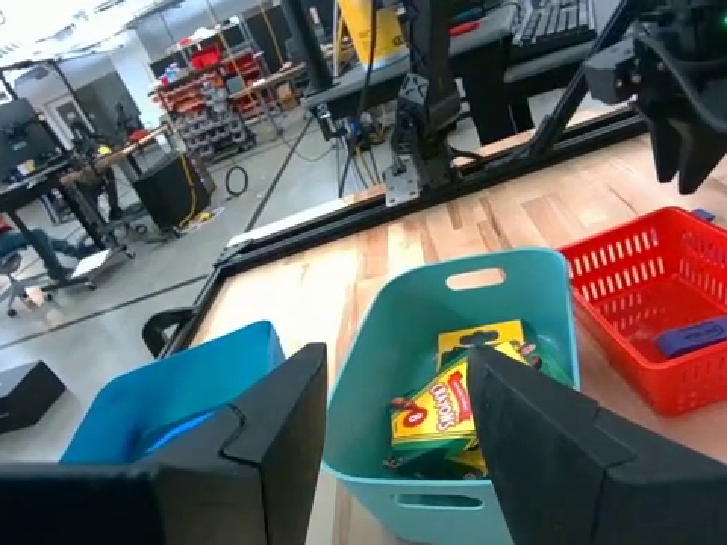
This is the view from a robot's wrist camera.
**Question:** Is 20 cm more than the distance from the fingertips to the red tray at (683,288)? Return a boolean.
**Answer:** False

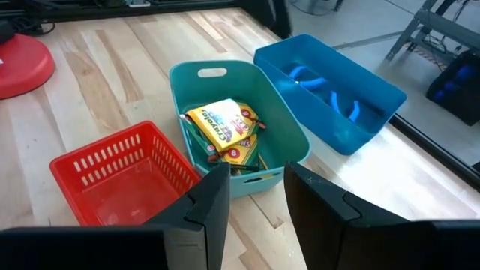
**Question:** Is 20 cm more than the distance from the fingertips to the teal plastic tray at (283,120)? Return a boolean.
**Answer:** False

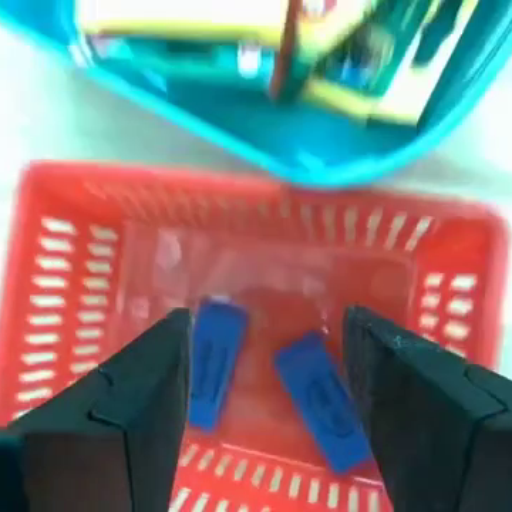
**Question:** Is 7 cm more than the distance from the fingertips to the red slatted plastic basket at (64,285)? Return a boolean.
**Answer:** False

